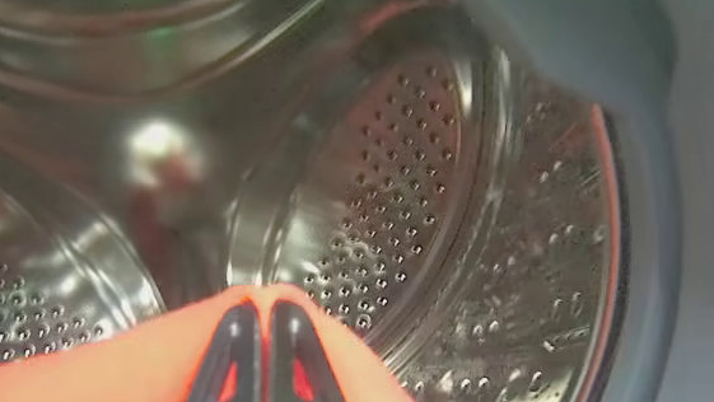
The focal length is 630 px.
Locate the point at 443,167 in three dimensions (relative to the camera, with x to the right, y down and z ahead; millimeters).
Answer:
(62, -25, 473)

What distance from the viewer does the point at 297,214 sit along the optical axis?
0.464m

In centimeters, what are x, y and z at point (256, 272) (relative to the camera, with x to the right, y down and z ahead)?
(-7.5, 5.4, 45.9)

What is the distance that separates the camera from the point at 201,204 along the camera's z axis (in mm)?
434

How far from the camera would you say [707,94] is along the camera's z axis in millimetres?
117

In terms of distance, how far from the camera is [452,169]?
0.472 metres

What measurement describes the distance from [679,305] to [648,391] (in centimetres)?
3.1

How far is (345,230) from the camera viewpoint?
48.0cm

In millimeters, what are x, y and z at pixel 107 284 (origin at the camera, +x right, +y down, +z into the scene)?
(-184, 62, 438)

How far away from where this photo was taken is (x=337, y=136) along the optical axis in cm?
44.9

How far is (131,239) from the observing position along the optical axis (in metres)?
0.436

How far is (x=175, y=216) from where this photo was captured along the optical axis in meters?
0.433

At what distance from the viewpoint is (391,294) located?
501mm
